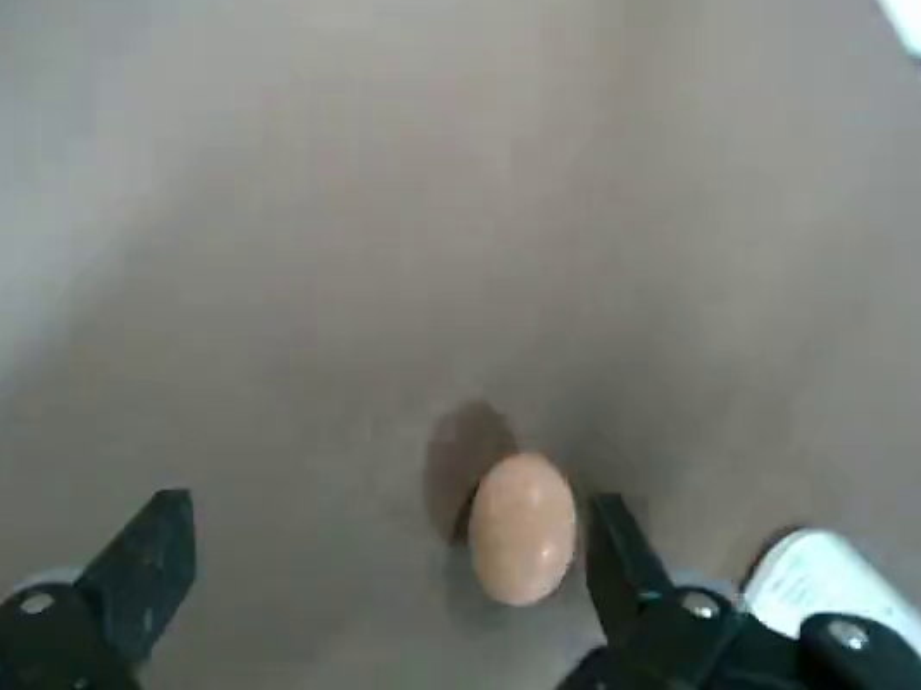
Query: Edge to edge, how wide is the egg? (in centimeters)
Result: 4 cm.
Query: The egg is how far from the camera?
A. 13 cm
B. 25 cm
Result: B.
